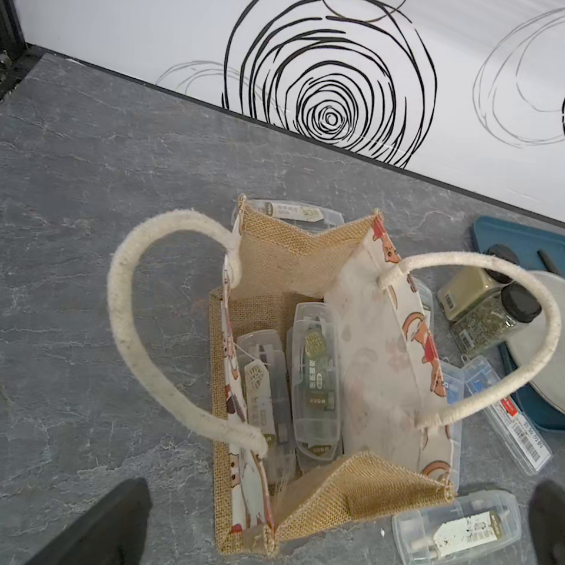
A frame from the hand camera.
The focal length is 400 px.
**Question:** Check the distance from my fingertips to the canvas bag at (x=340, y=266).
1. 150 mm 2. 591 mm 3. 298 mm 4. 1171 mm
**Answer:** 3.

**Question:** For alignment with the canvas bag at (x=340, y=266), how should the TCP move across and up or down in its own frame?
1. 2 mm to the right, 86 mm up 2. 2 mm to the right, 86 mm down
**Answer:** 2.

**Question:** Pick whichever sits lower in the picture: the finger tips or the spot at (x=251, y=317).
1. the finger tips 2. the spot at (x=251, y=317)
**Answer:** 1.

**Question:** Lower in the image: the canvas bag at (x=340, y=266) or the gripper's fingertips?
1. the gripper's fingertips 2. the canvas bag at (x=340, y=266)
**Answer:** 1.

